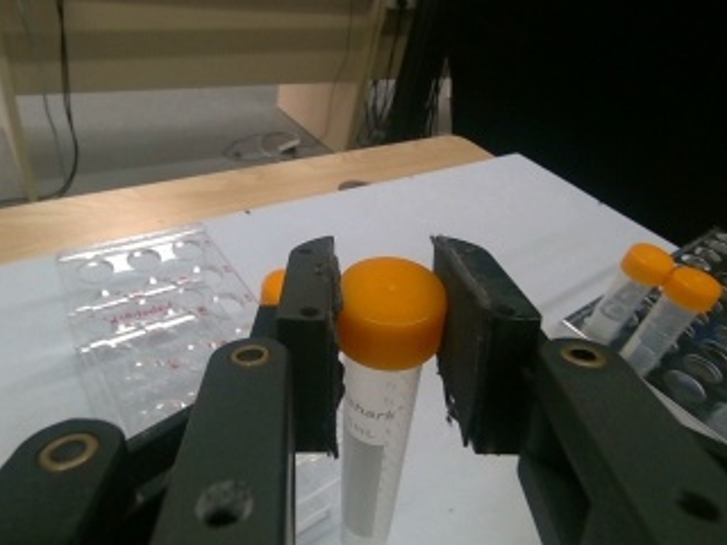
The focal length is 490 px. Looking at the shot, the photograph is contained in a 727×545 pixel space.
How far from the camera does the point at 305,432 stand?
3.20 inches

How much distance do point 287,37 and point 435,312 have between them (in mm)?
1657

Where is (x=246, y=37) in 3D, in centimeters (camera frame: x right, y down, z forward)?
(-35.7, -71.6, 147.7)

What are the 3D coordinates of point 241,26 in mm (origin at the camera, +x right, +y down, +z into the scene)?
(-363, -736, 1446)

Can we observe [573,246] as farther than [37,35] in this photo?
No

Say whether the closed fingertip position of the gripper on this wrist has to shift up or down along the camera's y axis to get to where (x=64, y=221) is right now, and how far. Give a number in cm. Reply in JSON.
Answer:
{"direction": "up", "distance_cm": 4.5}

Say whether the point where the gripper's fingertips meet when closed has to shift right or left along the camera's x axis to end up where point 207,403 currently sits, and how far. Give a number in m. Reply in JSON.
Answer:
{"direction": "left", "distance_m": 0.023}

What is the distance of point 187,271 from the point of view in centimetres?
25.1

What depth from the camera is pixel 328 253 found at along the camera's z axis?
0.335 feet

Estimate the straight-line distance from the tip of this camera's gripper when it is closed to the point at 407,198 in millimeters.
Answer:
400

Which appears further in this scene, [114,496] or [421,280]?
[421,280]

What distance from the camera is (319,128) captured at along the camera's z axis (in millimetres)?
2035

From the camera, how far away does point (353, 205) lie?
47.1 cm

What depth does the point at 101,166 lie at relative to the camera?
1629 mm

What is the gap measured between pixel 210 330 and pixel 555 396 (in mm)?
184

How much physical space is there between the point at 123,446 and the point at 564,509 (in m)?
0.060

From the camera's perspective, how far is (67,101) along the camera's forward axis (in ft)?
4.214

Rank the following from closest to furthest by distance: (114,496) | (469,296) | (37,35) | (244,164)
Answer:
1. (114,496)
2. (469,296)
3. (37,35)
4. (244,164)

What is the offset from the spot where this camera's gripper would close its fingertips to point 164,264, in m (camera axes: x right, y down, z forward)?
(-0.106, -0.006, 0.139)

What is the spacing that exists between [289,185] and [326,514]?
352mm

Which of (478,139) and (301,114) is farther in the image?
(301,114)

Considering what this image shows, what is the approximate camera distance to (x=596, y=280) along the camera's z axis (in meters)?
0.458

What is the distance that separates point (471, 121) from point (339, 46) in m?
0.533

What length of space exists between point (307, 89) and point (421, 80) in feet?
2.210

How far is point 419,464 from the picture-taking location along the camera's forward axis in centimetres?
27.4

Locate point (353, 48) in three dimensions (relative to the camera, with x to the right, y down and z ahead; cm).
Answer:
(-3.7, -77.2, 169.8)

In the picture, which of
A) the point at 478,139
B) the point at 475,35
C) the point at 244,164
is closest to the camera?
the point at 475,35
